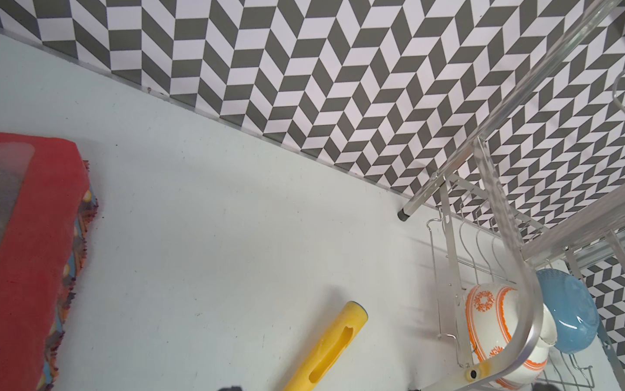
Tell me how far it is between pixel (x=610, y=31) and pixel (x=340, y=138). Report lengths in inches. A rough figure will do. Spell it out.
thirteen inches
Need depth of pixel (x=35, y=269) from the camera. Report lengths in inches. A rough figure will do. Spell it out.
eight inches
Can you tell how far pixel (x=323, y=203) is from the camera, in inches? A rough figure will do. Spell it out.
fifteen inches
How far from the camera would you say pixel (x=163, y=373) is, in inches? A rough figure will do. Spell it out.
nine inches
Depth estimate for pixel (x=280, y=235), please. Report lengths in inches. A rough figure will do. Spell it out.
thirteen inches
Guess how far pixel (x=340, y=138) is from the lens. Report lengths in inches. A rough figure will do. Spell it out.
sixteen inches
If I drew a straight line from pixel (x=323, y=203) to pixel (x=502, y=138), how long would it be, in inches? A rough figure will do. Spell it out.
eleven inches
